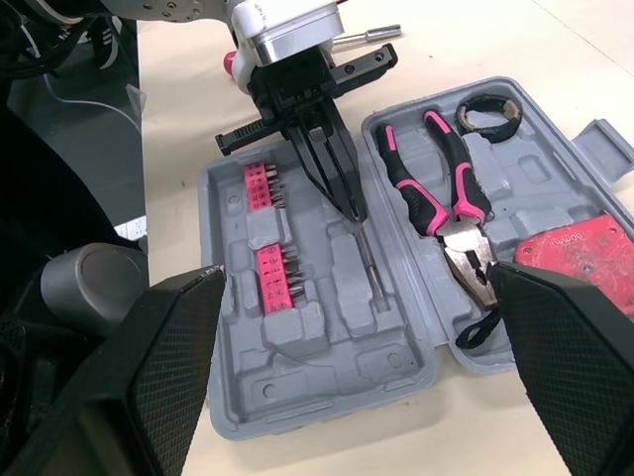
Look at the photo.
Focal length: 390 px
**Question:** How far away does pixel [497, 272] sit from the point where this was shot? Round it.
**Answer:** Along the camera's viewing axis, pixel [497, 272] is 4 inches out.

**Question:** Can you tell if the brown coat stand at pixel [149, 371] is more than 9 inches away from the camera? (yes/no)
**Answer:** The camera can't see the brown coat stand from here.

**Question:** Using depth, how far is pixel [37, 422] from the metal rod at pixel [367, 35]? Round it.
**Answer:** Taking depth into account, pixel [37, 422] and the metal rod at pixel [367, 35] are 17 inches apart.

